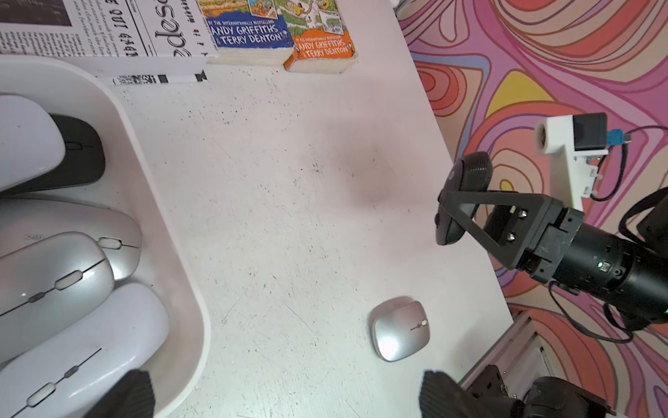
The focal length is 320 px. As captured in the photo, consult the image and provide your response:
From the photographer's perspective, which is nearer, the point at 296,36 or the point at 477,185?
the point at 477,185

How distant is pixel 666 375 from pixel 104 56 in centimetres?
89.9

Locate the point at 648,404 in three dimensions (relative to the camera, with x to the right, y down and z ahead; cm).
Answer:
(53.4, 31.4, 60.9)

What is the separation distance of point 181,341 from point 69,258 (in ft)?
0.326

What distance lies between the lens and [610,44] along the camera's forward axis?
57.7 centimetres

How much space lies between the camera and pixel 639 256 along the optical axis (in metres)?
0.306

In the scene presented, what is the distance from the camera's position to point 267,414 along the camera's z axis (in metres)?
0.295

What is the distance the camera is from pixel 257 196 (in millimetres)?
358

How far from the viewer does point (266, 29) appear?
404 mm

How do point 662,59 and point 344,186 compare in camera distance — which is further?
point 662,59

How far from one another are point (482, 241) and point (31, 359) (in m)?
0.381

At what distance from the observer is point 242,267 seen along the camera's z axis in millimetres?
320

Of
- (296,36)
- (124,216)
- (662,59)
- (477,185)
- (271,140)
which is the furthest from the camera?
(662,59)

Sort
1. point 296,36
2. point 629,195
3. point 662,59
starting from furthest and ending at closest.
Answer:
point 629,195 → point 662,59 → point 296,36

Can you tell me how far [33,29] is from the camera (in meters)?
0.221

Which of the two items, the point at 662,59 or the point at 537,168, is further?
the point at 537,168

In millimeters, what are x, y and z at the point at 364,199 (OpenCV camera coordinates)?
(42, -14, 479)

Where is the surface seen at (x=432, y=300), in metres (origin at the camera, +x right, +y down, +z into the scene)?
(0.149, 0.134, 0.514)

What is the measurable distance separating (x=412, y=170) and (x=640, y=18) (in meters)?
0.395

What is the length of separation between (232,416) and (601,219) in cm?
66.9

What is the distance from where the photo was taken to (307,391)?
1.081 ft

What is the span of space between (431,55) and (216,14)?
1.862 feet

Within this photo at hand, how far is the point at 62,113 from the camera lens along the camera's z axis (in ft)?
0.750
